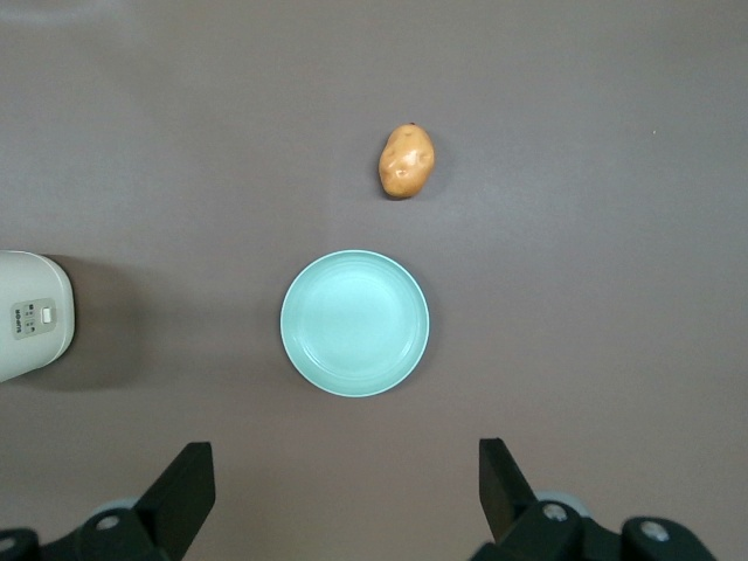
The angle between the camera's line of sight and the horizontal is 85°.
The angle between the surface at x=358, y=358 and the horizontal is 1°.
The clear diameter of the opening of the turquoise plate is 184 mm.
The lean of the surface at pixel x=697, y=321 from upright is 90°.
